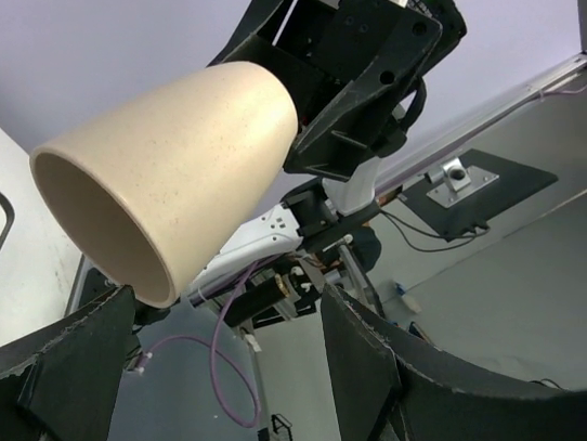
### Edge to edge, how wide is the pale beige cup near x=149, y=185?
Close to 6.7 centimetres.

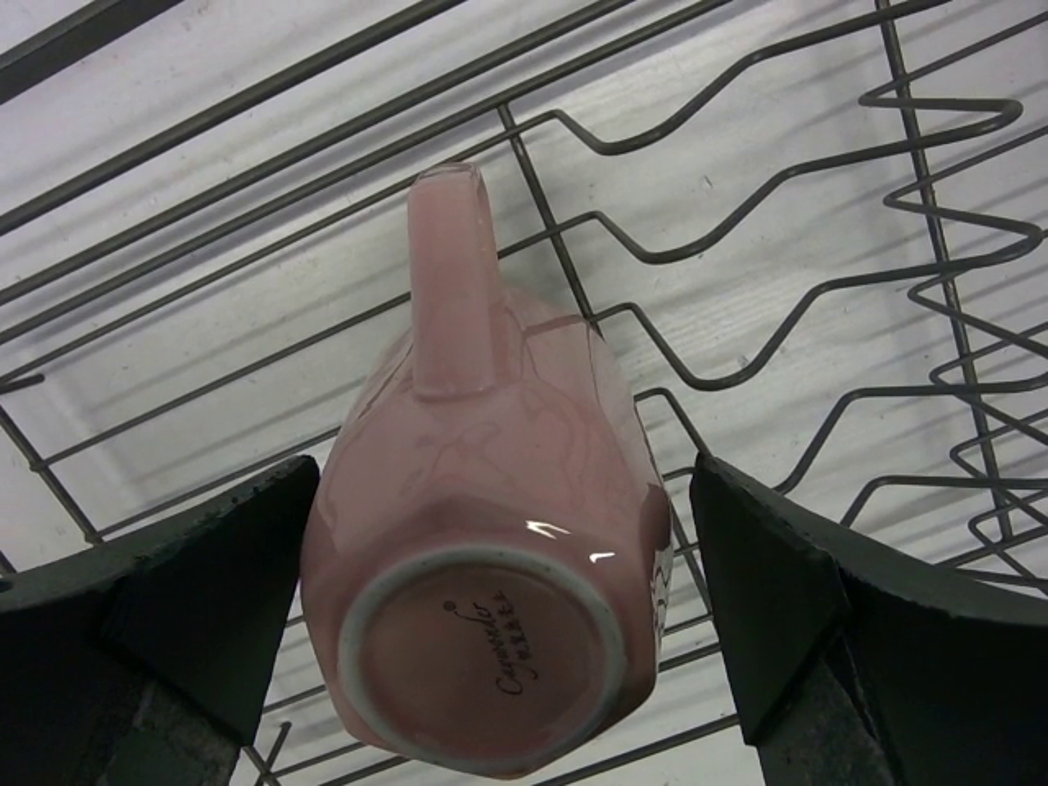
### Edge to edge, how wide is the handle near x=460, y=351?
Close to 1.8 centimetres.

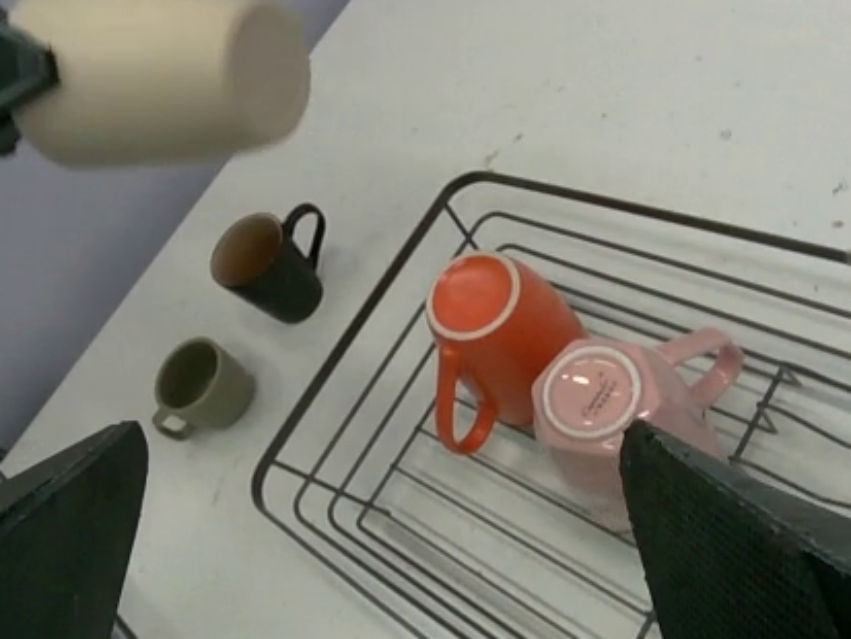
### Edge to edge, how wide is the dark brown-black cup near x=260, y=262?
Close to 8.5 centimetres.

